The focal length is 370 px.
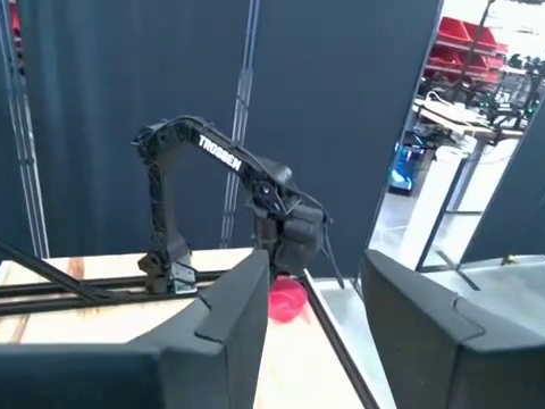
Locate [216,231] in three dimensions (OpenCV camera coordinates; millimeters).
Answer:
(-287, 136, 1905)

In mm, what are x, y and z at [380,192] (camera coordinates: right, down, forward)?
(613, -67, 2075)

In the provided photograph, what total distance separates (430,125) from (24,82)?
3.420 metres

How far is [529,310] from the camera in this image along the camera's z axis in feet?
7.891

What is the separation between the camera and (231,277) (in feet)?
0.279

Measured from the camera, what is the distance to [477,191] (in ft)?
11.444

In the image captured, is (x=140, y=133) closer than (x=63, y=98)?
Yes

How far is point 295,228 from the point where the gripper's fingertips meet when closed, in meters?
0.531

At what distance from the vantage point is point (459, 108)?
3567 millimetres

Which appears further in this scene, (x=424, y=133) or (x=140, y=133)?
(x=424, y=133)

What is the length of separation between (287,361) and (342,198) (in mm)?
1338

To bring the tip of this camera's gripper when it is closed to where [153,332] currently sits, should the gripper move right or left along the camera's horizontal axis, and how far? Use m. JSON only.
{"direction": "left", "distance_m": 0.033}

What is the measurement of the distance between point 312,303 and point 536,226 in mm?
2563

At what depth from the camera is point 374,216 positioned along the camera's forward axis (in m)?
2.148

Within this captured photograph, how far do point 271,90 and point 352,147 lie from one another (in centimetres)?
52.1

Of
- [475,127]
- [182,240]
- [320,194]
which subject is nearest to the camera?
[182,240]

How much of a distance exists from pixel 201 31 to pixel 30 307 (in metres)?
1.130

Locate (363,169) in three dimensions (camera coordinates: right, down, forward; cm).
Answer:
(48.7, -18.4, 195.9)

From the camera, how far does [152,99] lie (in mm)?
1525

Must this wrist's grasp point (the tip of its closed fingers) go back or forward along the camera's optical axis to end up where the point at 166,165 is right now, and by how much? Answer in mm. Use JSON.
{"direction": "forward", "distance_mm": 614}

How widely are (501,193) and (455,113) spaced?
120.2 cm

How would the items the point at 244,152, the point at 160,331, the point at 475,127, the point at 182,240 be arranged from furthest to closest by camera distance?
the point at 475,127 → the point at 182,240 → the point at 244,152 → the point at 160,331

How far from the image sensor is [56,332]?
76.3 cm

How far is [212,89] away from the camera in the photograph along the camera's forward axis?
5.134 feet

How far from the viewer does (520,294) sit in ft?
8.359

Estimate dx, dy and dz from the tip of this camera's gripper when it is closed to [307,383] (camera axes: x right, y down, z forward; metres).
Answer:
(0.056, 0.341, 0.630)

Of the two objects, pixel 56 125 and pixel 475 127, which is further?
pixel 475 127
